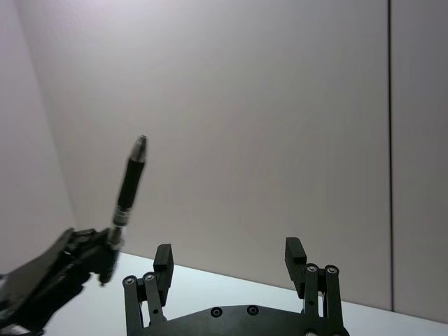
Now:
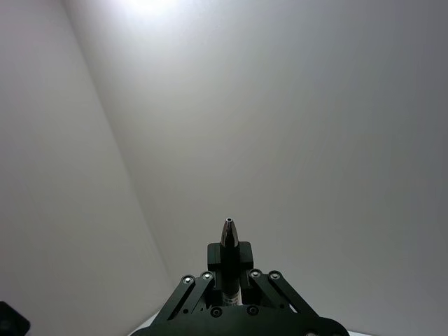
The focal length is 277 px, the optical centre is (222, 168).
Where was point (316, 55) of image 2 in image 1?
[265, 23]
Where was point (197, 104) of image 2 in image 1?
[140, 43]
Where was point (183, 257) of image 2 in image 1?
[98, 201]
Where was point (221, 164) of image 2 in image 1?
[155, 111]
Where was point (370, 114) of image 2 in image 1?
[298, 90]
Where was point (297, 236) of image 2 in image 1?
[214, 191]
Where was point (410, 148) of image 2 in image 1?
[322, 127]
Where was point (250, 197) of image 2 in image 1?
[178, 149]
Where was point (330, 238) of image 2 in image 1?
[242, 196]
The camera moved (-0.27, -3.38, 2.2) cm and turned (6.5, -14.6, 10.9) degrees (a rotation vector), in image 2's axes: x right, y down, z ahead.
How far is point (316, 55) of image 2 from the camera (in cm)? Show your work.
Match in image 1: (265, 23)
Lens distortion: small
Without the rotation = (265, 23) rotated by (-6.5, 14.6, -10.9) degrees = (311, 41)
Parallax in y = 41 - 55 = -14 px
Pixels from centre = 41 - 168 = -127 px
Depth = (focal length * move down - pixels from centre * move ahead) / parallax = (277 * (-3.38) - (-127) * 2.2) / (-14) = (-936.26 - (-279.4)) / (-14) = -656.86 / (-14) = 46.9 cm
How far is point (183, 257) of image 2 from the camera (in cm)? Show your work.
Match in image 1: (98, 201)
Lens distortion: small
Without the rotation = (98, 201) rotated by (-6.5, 14.6, -10.9) degrees = (184, 245)
Parallax in y = 245 - 257 = -12 px
Pixels from centre = 245 - 168 = 77 px
Depth = (focal length * move down - pixels from centre * move ahead) / parallax = (277 * (-3.38) - 77 * 2.2) / (-12) = (-936.26 - 169.4) / (-12) = -1105.66 / (-12) = 92.1 cm
